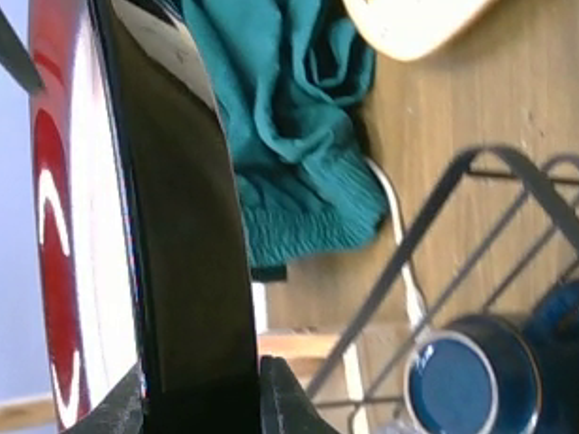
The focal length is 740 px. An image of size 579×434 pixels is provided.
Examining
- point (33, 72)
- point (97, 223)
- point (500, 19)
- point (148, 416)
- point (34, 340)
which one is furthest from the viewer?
point (34, 340)

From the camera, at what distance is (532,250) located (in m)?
0.395

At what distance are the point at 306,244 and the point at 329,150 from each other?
0.074 m

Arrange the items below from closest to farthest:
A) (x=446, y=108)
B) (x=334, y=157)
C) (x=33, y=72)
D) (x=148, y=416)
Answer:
1. (x=148, y=416)
2. (x=33, y=72)
3. (x=446, y=108)
4. (x=334, y=157)

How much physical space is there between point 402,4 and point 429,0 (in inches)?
0.96

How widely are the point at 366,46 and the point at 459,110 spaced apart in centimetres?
10.2

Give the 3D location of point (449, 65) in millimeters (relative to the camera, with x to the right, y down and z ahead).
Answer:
(94, -89, 453)

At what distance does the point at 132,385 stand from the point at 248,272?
0.090 ft

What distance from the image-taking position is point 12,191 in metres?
0.660

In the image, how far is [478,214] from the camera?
440 millimetres

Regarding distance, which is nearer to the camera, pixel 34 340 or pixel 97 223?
pixel 97 223

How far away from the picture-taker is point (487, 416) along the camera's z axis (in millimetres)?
293

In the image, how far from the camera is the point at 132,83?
4.64 inches

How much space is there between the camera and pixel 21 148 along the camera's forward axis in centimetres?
66.3

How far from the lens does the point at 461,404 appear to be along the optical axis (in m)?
0.305

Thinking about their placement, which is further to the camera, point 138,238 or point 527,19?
point 527,19

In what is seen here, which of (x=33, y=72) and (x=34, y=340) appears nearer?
(x=33, y=72)

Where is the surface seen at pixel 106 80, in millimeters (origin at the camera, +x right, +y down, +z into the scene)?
(-28, -21, 115)

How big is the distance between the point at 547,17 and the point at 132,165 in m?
0.323

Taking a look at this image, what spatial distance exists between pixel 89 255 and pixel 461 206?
0.857 ft

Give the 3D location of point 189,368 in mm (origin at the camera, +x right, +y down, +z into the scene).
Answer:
(-15, 23, 111)

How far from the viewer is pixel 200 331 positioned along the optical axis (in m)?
0.114

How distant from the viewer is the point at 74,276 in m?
0.275
